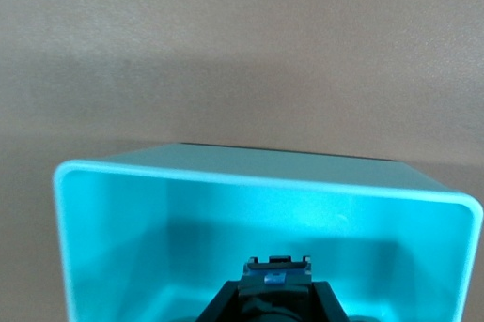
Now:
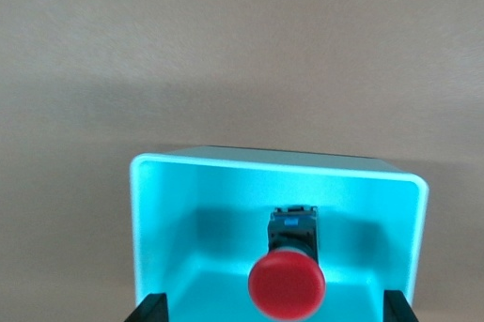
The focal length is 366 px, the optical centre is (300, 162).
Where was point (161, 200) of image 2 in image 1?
[108, 219]
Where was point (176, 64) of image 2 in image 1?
[135, 35]
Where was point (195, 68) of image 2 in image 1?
[160, 40]
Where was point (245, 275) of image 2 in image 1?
hidden
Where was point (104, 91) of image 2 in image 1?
[43, 71]
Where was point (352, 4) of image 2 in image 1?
out of view
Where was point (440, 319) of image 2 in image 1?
out of view
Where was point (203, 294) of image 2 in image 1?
out of view
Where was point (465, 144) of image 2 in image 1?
out of view
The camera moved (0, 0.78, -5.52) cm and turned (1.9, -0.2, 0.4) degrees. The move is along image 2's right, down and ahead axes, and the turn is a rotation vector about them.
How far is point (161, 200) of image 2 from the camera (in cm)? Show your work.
Same point in image 1: (108, 219)
Lens distortion: small
Without the rotation = (108, 219) rotated by (-1.9, 0.2, -0.4) degrees = (109, 233)
Parallax in x = 109 - 161 = -52 px
Pixels from centre = 109 - 300 = -191 px
Depth = (focal length × move right - pixels from centre × move ahead) / parallax = (366 × 0 - (-191) × (-5.52)) / (-52) = (0 - 1054.32) / (-52) = -1054.32 / (-52) = 20.3 cm
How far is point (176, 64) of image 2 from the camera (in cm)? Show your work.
Same point in image 1: (135, 35)
Lens distortion: small
Without the rotation = (135, 35) rotated by (-1.9, 0.2, -0.4) degrees = (137, 50)
Parallax in x = 137 - 176 = -39 px
Pixels from centre = 137 - 300 = -163 px
Depth = (focal length × move right - pixels from centre × move ahead) / parallax = (366 × 0 - (-163) × (-5.52)) / (-39) = (0 - 899.76) / (-39) = -899.76 / (-39) = 23.1 cm
